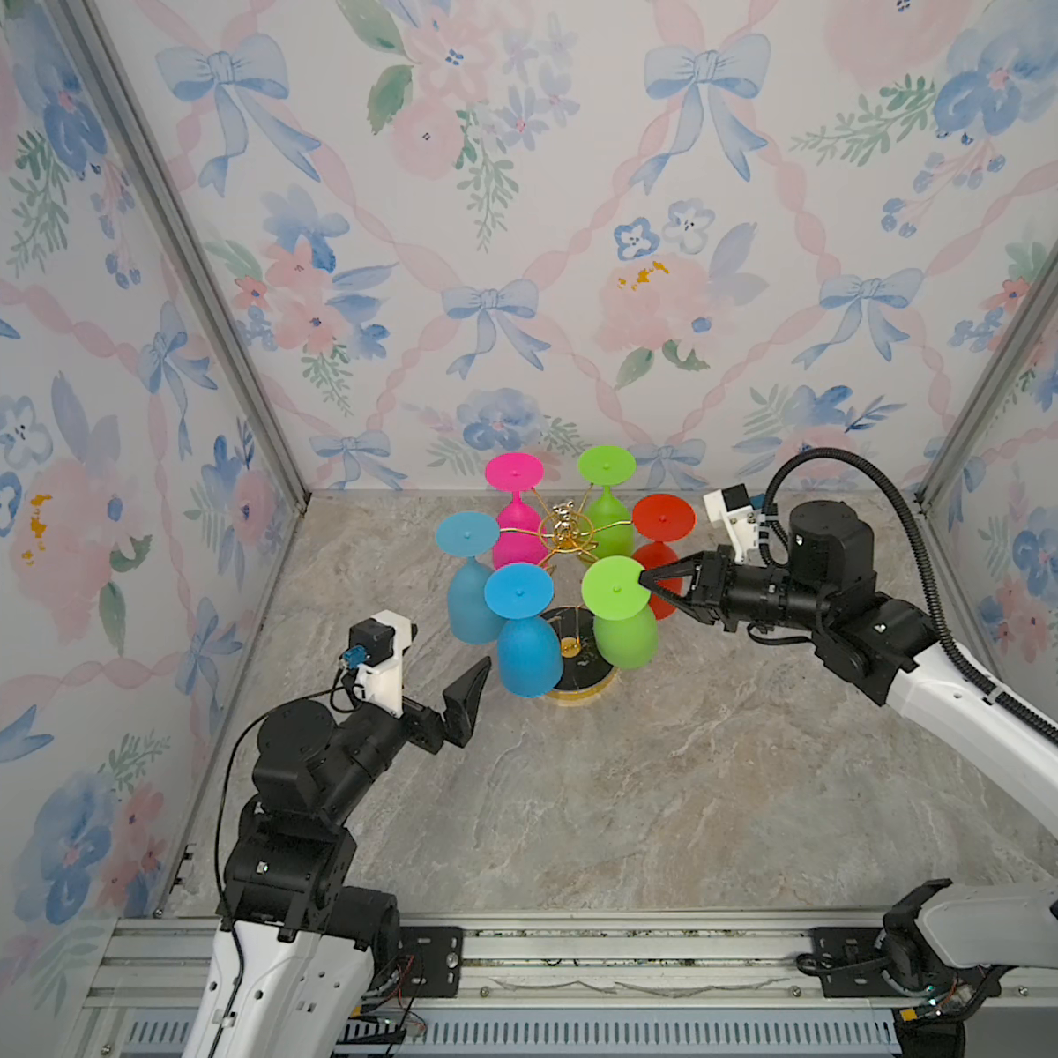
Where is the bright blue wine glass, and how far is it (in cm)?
(530, 650), 77.4 cm
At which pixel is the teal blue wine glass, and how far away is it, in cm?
(468, 535), 77.2 cm
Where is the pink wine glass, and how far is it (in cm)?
(521, 536), 77.6 cm
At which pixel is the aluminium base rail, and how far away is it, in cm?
(670, 982), 75.1 cm
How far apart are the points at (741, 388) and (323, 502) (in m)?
0.78
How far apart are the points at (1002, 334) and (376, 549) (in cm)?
106.6
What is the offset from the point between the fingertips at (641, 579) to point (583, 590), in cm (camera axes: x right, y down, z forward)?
-6.3, 1.2, 0.6
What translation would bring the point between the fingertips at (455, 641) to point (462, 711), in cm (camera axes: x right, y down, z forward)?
2.1, 5.5, -8.1
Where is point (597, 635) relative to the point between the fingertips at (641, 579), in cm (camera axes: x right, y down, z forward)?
-4.4, 7.0, 9.5
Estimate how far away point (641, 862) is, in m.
0.83
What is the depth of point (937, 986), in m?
0.69
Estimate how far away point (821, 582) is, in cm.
58.4
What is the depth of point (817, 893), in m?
0.81
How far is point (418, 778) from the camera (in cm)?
89.8
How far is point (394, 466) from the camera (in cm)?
122.3
